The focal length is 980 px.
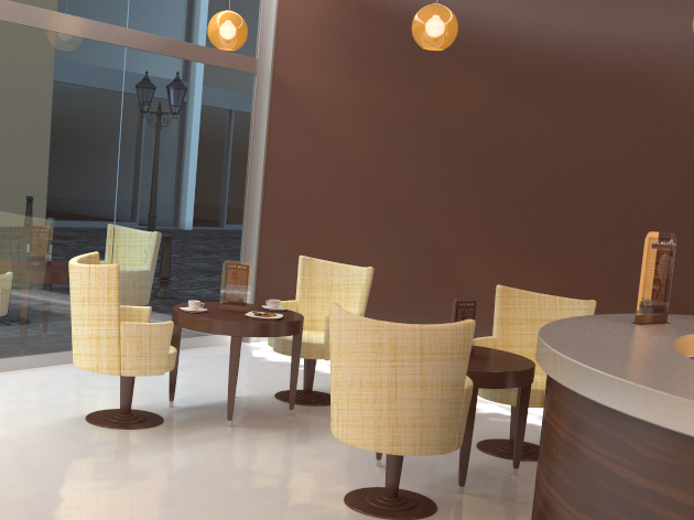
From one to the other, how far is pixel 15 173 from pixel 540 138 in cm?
386

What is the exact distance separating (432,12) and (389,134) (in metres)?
2.22

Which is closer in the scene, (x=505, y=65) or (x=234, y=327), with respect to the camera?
(x=234, y=327)

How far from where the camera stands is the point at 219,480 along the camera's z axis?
16.7 feet

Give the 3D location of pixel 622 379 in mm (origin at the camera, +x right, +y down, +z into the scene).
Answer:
(834, 361, 2928)

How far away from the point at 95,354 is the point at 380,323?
2098 millimetres

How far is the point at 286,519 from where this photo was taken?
4611mm

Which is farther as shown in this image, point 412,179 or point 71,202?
point 412,179

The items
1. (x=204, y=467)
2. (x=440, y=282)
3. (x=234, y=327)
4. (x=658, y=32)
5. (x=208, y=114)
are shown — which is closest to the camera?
(x=204, y=467)

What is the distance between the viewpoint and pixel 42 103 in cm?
720

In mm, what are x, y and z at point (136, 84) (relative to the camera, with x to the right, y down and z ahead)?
(-1687, -1405, 7888)

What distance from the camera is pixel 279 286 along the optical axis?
9.06m

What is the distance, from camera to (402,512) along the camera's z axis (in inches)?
189

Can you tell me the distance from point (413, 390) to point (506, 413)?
2863 mm

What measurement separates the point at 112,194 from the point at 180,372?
1.52m

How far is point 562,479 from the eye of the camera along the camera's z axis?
3.34m

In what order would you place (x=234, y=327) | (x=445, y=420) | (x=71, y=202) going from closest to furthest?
1. (x=445, y=420)
2. (x=234, y=327)
3. (x=71, y=202)

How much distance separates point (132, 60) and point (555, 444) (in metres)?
5.51

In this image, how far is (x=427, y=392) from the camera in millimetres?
4563

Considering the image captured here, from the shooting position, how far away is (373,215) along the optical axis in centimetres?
842

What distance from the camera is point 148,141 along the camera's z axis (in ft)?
26.4

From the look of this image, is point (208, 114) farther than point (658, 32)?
Yes

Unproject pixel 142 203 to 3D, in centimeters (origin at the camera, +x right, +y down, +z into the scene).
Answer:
(-168, -47, 810)
